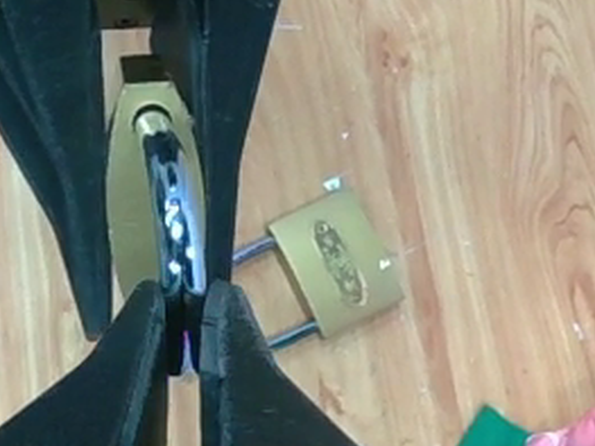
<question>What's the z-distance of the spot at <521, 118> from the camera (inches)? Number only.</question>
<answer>22.5</answer>
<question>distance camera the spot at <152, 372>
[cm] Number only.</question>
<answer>10.6</answer>
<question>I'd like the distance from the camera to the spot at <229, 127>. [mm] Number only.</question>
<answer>202</answer>
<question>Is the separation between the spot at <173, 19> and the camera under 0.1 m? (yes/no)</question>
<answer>No</answer>
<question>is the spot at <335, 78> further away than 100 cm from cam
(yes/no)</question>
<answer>No</answer>
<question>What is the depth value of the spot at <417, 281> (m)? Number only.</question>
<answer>0.536</answer>
